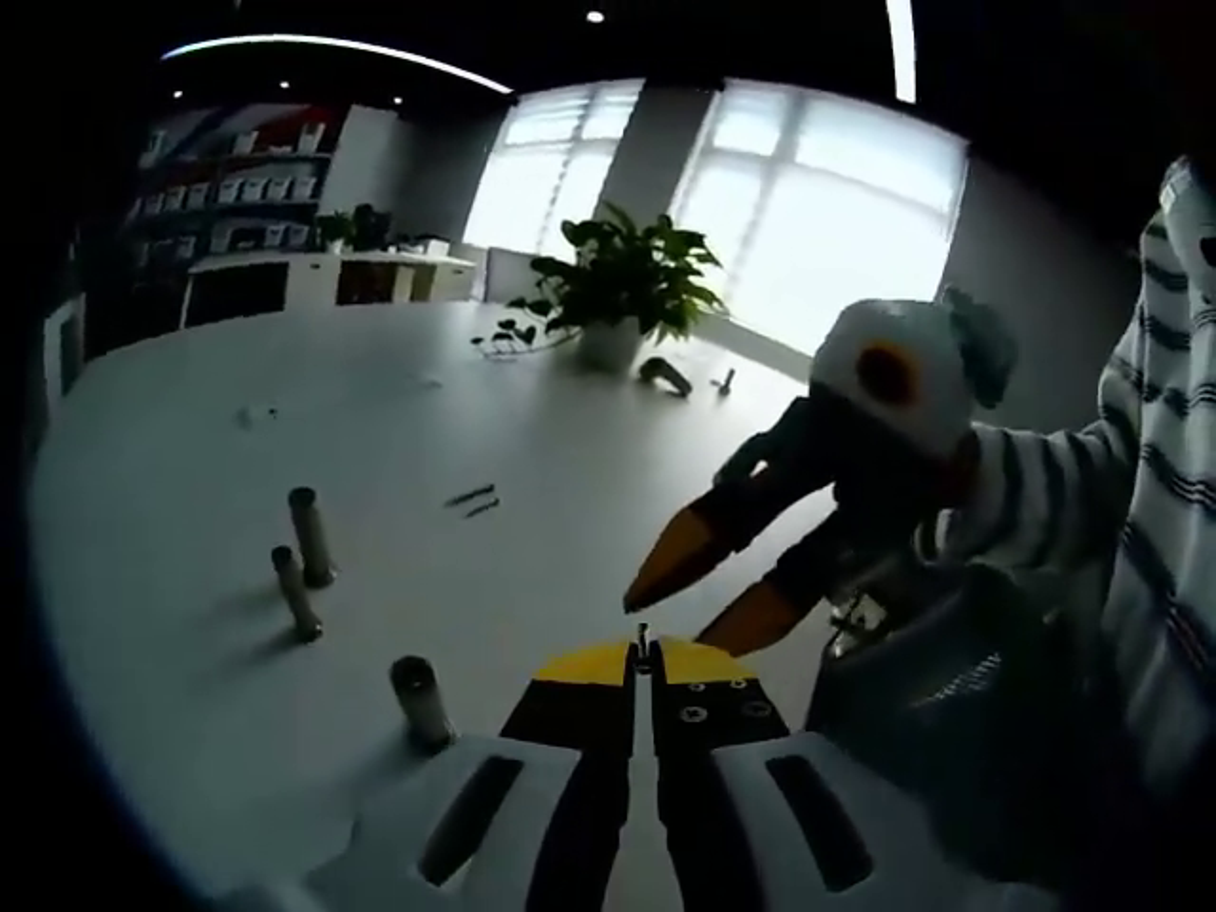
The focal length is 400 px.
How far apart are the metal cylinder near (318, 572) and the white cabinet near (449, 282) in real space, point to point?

3187 millimetres

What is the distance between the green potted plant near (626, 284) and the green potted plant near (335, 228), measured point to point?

2852 millimetres

